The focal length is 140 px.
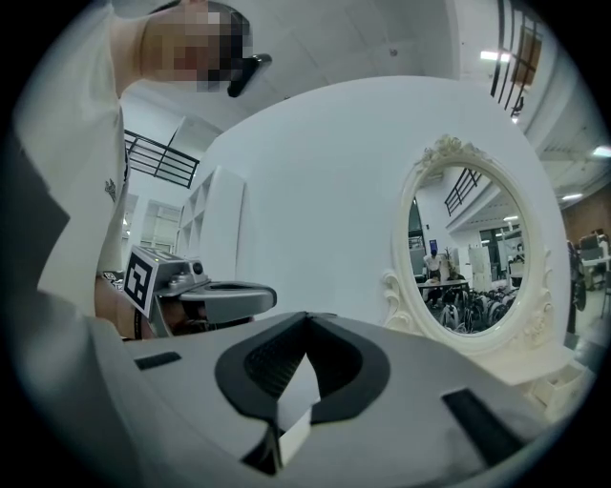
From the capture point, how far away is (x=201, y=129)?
280.4cm

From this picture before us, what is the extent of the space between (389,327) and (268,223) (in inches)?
29.52

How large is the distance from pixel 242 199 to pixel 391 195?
0.99 meters

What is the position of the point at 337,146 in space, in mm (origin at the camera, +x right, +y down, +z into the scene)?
(161, -484, 644)

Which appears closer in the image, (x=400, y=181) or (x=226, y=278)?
(x=400, y=181)

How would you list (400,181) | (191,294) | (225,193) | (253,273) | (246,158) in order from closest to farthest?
(191,294), (400,181), (253,273), (225,193), (246,158)

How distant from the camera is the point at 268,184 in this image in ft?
2.92

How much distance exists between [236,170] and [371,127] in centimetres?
122.2

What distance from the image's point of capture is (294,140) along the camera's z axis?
0.84 m

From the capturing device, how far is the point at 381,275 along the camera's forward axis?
45.7 cm

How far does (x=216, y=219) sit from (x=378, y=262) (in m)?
0.94

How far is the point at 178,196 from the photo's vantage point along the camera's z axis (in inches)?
95.70

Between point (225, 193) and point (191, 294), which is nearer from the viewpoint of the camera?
point (191, 294)

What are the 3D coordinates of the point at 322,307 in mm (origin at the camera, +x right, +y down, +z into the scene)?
(67, 266, 553)

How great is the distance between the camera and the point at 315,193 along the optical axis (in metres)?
0.67

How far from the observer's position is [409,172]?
40.8 centimetres

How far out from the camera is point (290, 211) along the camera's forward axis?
73.8 centimetres

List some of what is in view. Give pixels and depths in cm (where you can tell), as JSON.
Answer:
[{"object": "oval mirror", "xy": [469, 254]}, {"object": "plain white wall", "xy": [315, 191], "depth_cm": 67.2}]
